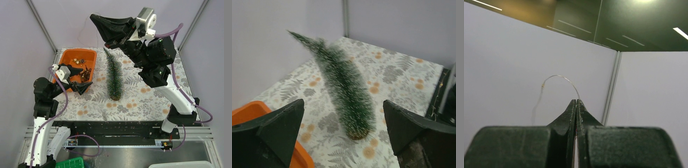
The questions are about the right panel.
(1) which is nearer, the spot at pixel (588, 111) or the spot at pixel (539, 68)
Tell me briefly.
Solution: It's the spot at pixel (539, 68).
(2) How far from the camera would you say the spot at pixel (517, 42) is? Tell me briefly.
Solution: About 60.9 cm from the camera.
(3) In the actual world, the spot at pixel (517, 42) is how far from the spot at pixel (660, 115)? Tell me briefly.
Solution: The distance is about 74.2 cm.
